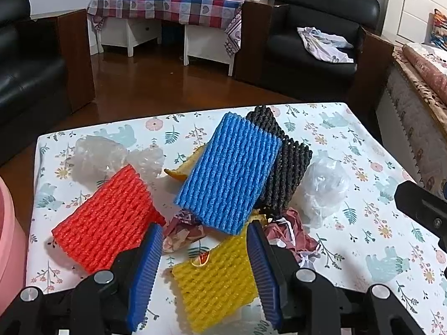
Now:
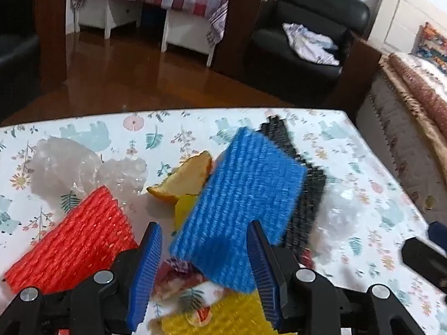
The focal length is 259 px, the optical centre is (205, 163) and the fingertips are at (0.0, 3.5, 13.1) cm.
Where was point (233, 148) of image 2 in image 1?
[219, 128]
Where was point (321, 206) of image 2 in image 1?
[307, 176]
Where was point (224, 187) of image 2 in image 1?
[211, 156]
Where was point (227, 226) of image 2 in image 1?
[215, 183]
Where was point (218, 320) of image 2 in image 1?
[214, 260]
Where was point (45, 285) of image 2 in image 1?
[75, 246]
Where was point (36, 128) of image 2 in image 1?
[74, 133]
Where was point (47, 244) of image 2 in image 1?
[78, 215]
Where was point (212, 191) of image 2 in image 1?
[203, 159]
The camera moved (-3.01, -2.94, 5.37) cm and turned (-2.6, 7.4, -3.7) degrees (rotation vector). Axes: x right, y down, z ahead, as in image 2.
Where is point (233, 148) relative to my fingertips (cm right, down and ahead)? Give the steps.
Match in image 1: (219, 128)
Lens distortion: small
Corrected for the turn = (219, 128) rotated by (2.6, -7.4, 3.7) degrees = (188, 116)
Parallax in x = 188 - 233 = -45 px
Pixels from centre = 188 - 205 = -17 px
Depth = (focal length · move right - pixels from centre · move ahead) / parallax = (259 · (-3.01) - (-17) · 5.37) / (-45) = (-779.59 - (-91.29)) / (-45) = -688.3 / (-45) = 15.3 cm
Right of the camera = (x - centre x) · depth / focal length = (233 - 205) · 15.3 / 259 = 1.7 cm
Down from the camera = (y - centre y) · depth / focal length = (148 - 163) · 15.3 / 259 = -0.9 cm
From the fingertips = (right, down, depth) - fingertips = (1.7, -0.9, 15.3) - (0.0, 3.5, 13.1) = (1.7, -4.4, 2.2) cm
Between the fingers? no
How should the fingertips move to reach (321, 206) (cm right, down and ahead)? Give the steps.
Match in image 1: (307, 176)
Lens distortion: too large to triangulate
Depth ≈ 20.4 cm
Right of the camera ≈ 9.9 cm
Down from the camera ≈ 3.7 cm
From the fingertips = (right, down, depth) - fingertips = (9.9, 3.7, 20.4) - (0.0, 3.5, 13.1) = (9.9, 0.2, 7.3) cm
Between the fingers? no
